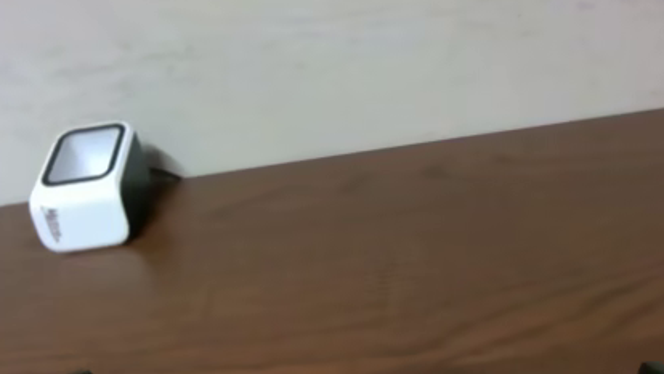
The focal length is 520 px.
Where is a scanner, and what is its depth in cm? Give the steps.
Position in the image: (89, 190)
Opposite edges: (29, 201), (150, 175)
Span in pixels = √((150 - 29)² + (201 - 175)²) = 124 px
Physical span ≈ 11.9 cm
Depth = focal length · physical span / span in pixels = 520 · 11.9 / 124 = 49.9 cm
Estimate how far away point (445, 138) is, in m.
0.611
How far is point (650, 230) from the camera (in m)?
0.417
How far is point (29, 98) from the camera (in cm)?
55.1
